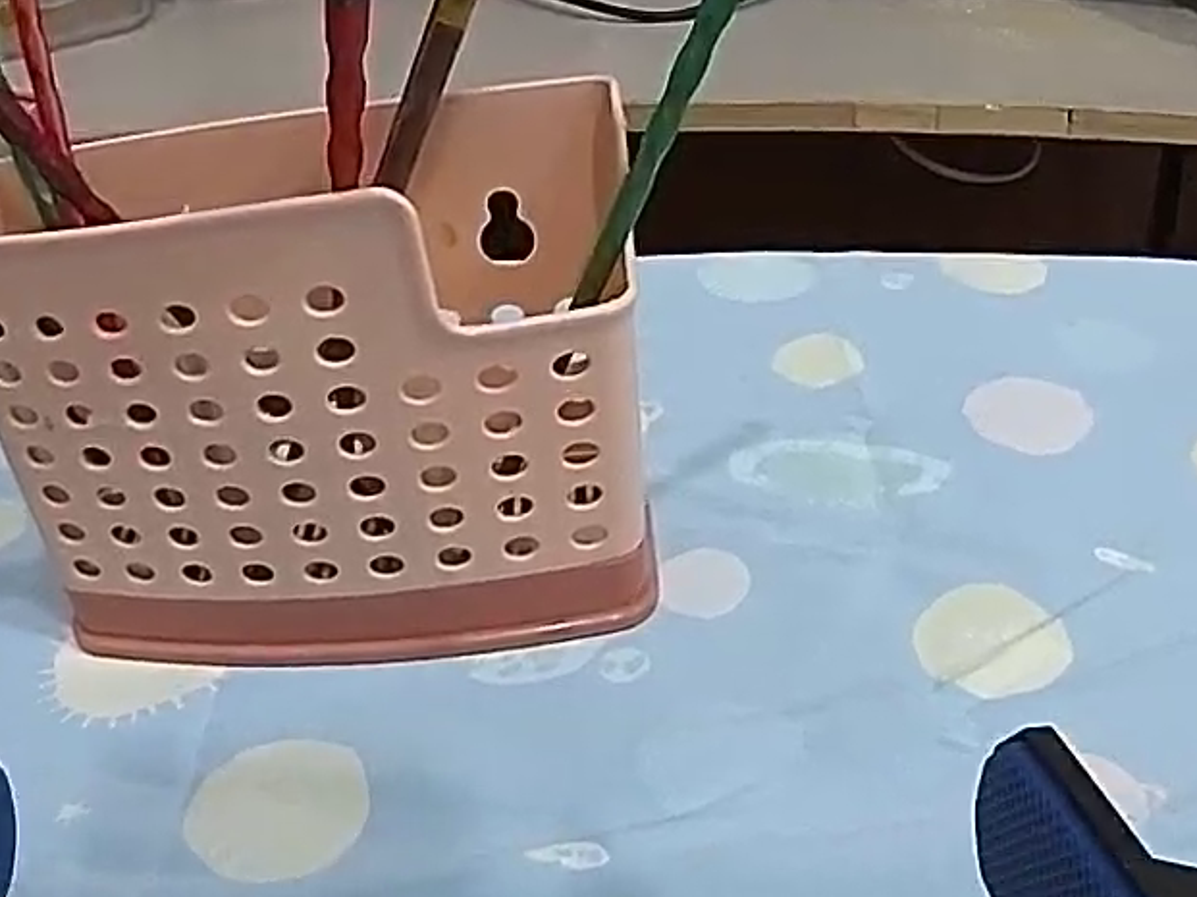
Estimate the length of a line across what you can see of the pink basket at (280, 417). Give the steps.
Actual span ≈ 15.8 cm
Edges: (264, 118), (334, 660)
Span in the image = √((334 - 264)² + (660 - 118)²) = 547 px
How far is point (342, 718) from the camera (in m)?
0.329
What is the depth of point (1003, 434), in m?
0.393
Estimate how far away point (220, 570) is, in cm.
33.5
